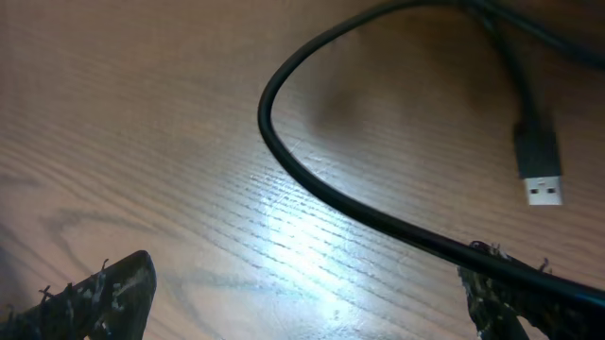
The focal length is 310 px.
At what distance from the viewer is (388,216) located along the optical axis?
0.17 m

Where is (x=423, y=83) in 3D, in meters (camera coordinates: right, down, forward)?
(0.060, -0.041, 0.149)

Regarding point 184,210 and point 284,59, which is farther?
point 184,210

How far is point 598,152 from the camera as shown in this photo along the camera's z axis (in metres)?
0.14

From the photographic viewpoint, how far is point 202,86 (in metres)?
0.18

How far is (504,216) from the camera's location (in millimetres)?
151

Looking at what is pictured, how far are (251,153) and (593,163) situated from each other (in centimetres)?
16.6

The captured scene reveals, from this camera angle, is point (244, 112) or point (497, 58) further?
point (244, 112)

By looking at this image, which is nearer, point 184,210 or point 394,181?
point 394,181

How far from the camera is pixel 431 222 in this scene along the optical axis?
6.36 inches

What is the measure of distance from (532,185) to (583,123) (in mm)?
33

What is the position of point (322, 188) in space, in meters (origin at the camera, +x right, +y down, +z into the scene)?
(0.013, 0.011, 0.173)

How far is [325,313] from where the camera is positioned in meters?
0.19

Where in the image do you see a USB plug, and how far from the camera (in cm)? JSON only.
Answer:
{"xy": [542, 170], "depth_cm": 14.2}

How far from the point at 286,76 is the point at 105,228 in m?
0.18

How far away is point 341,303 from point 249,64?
0.15 m

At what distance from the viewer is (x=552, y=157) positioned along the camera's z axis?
0.14 metres

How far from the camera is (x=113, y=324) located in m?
0.08
